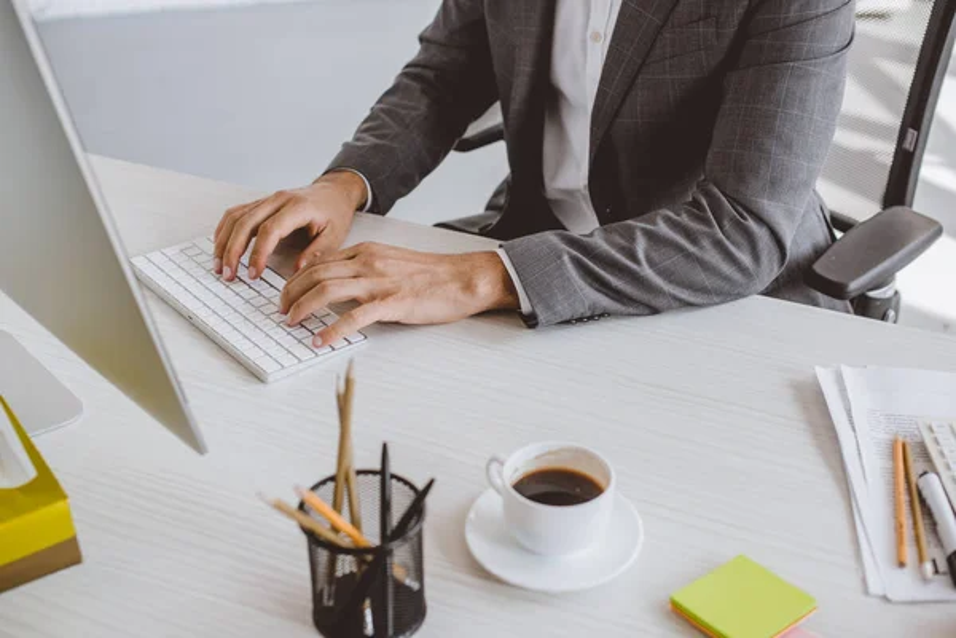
In three-dimensional space, how far apart are the pencil at (x=351, y=448) and the white coffee cup at (x=553, y=517)? Report lengths in m. 0.19
Length of the straight line joining the white saucer at (x=552, y=567) and the spot at pixel (x=10, y=335)? Report lengths in m. 0.69
Roughly how far is the spot at pixel (x=117, y=455) from the spot at pixel (x=725, y=139) in the actual scene? Report lengths in m. 0.79
Please determine whether the white saucer is closer to the camera than the spot at pixel (x=725, y=139). Reply YES or NO. YES
Give me the range from the camera to the pencil at (x=351, y=448). Report lengths in m. 1.20
